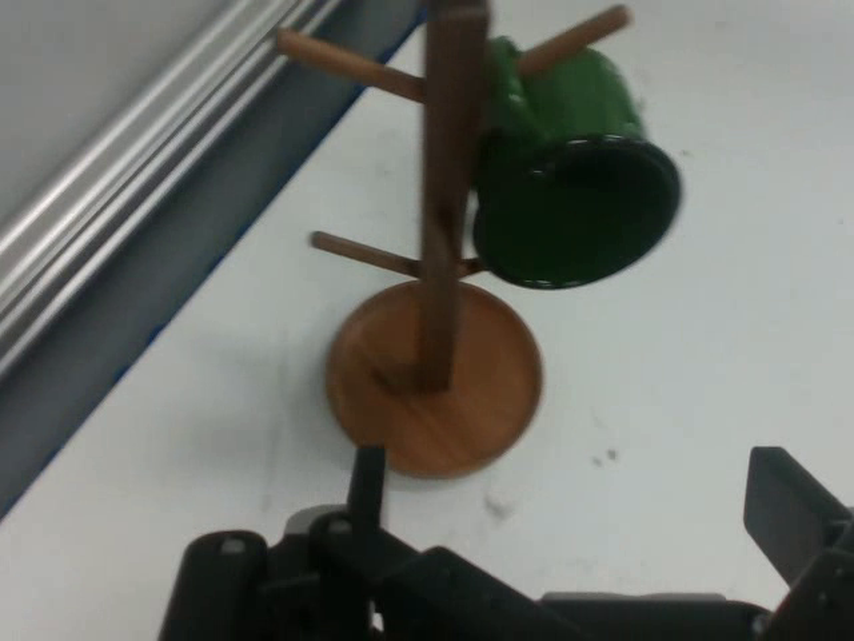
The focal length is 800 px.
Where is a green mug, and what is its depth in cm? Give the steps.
Location: (577, 192)
Endpoints: (480, 158), (680, 182)
Apparent size = √((680 − 480)² + (182 − 158)²) = 201 px
True size ≈ 8.4 cm
Distance = focal length × true size / apparent size = 800 × 8.4 / 201 = 33.4 cm
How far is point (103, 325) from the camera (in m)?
0.729
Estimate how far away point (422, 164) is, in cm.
35.4
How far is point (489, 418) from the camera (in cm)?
54.3
